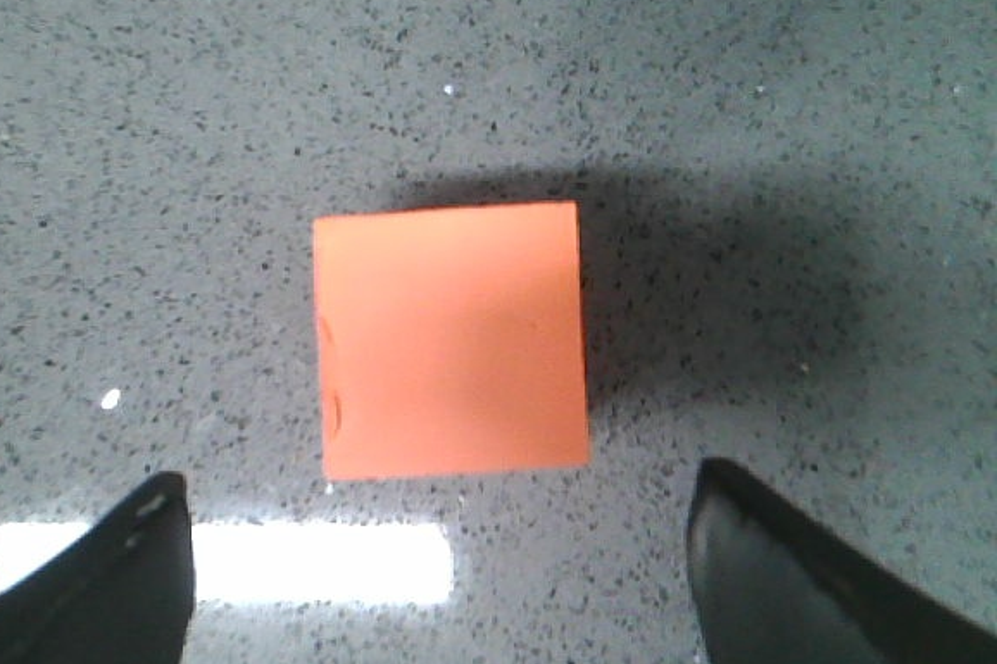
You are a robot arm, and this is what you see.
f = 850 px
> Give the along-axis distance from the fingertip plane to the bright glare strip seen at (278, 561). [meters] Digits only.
0.111
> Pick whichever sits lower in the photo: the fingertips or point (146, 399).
the fingertips
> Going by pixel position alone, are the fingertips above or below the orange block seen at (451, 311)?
below
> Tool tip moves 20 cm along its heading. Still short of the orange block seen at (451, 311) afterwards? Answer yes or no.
no
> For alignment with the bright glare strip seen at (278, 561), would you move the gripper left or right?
left
